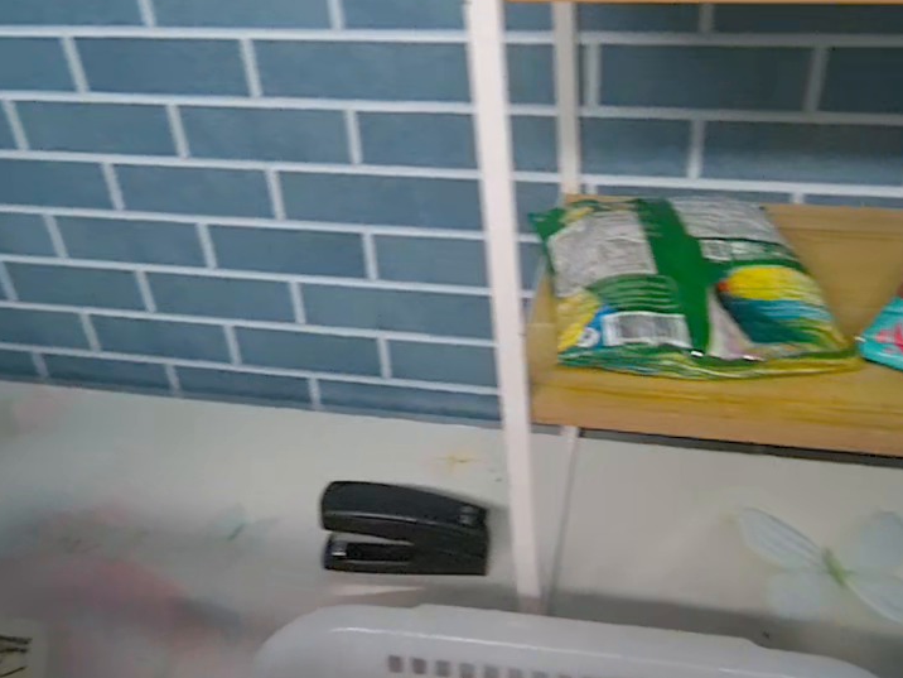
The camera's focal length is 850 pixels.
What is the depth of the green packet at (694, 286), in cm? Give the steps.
Real size ≈ 12.4 cm
Opposite edges: (552, 288), (817, 285)
Size in the image = √((817 - 552)² + (288 - 285)²) = 265 px
Depth = focal length × real size / size in the image = 850 × 12.4 / 265 = 39.8 cm
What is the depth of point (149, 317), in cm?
67.4
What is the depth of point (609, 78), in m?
0.500
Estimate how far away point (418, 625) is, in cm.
36.5
